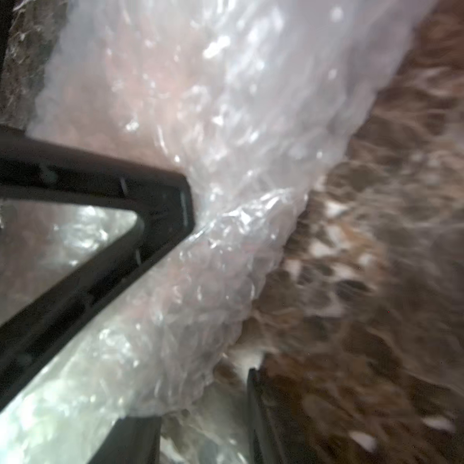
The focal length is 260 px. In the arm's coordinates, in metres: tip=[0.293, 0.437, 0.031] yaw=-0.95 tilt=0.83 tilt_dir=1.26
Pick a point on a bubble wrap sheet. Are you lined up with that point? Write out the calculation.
Bubble wrap sheet: pixel (229, 92)
Spot straight below the gripper: (213, 379)
Offset right in the picture ≈ 0.028 m
Offset up in the picture ≈ 0.079 m
Picture right, in the arm's axes = (cos(yaw), sin(yaw)) = (cos(-0.95), sin(-0.95)) = (0.582, -0.813)
Picture up, in the arm's axes = (-sin(yaw), cos(yaw)) = (0.813, 0.582)
Move = offset right × picture right + offset up × picture up = 0.028 × (0.582, -0.813) + 0.079 × (0.813, 0.582) = (0.081, 0.023) m
Target = tip + move = (0.293, 0.437) + (0.081, 0.023) = (0.374, 0.460) m
Length of the move = √(0.081² + 0.023²) = 0.084 m
Lined up (within 0.02 m)? 0.084 ≥ 0.02, so no
